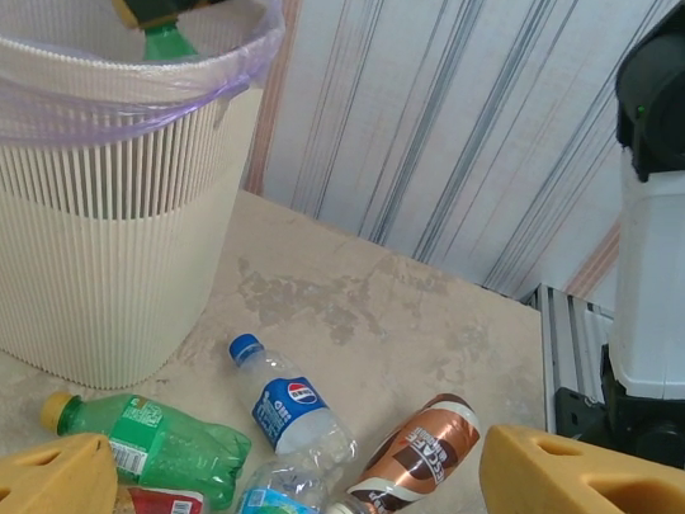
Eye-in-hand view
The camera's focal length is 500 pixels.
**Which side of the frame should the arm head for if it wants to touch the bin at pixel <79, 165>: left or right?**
left

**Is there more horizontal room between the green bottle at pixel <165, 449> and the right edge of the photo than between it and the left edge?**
yes

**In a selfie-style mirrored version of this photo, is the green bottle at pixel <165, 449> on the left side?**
no

